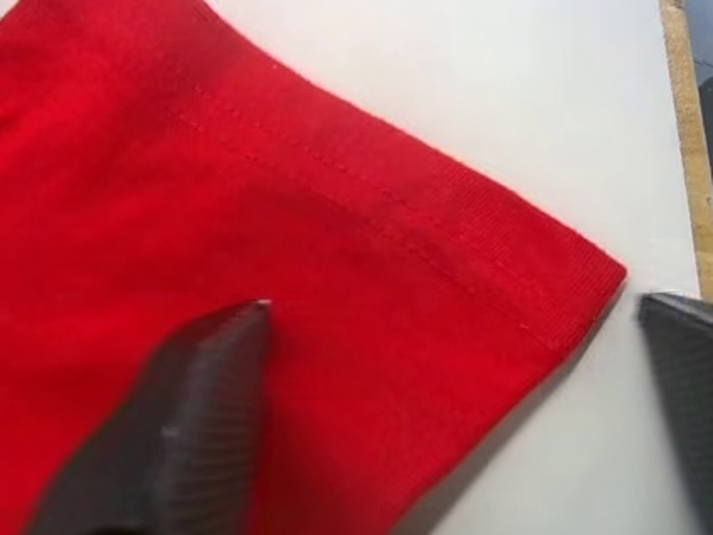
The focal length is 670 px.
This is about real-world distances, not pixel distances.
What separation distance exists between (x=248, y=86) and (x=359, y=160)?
0.03 meters

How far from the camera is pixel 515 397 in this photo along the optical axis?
9.6 cm

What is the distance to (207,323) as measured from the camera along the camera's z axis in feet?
0.28

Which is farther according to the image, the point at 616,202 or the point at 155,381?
the point at 616,202

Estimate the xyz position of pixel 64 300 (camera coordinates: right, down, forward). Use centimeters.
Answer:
(-4.6, 0.5, 10.5)

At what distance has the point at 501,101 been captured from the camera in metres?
0.12

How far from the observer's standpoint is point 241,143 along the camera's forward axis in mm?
112

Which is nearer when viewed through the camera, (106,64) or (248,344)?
(248,344)

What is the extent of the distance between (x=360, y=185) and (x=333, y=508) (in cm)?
4.9

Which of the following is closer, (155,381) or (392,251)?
(155,381)

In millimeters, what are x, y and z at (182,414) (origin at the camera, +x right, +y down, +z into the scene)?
(-17, 14, 66)

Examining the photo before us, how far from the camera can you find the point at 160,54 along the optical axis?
12.4 cm

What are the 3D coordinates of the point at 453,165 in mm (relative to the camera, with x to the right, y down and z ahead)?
(16, -17, 111)

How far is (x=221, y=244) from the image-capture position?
0.11 metres

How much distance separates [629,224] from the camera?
0.346ft

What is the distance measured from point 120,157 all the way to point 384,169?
0.04 meters

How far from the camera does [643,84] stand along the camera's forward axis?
0.12 metres

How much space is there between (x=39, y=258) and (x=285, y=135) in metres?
0.04

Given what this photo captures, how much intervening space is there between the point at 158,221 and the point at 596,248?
70 millimetres

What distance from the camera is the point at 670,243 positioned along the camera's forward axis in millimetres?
104

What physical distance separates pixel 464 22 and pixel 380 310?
62 millimetres
